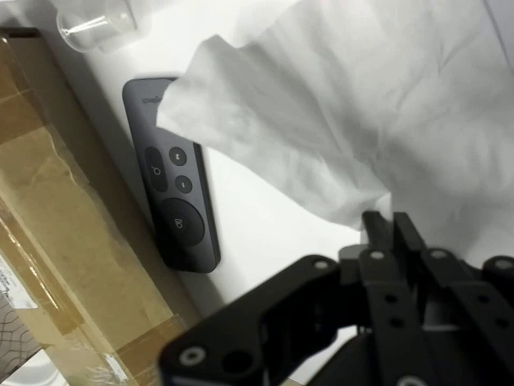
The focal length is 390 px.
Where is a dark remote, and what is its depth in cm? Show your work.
Position in the image: (172, 177)
Edges: (150, 77), (198, 271)
Apparent size = sqrt((198 - 150)^2 + (271 - 77)^2) = 200 px
Actual size ≈ 13.9 cm
Depth = focal length * actual size / apparent size = 390 * 13.9 / 200 = 27.1 cm
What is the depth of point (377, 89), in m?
0.201
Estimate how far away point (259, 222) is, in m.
0.270
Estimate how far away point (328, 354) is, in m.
0.297
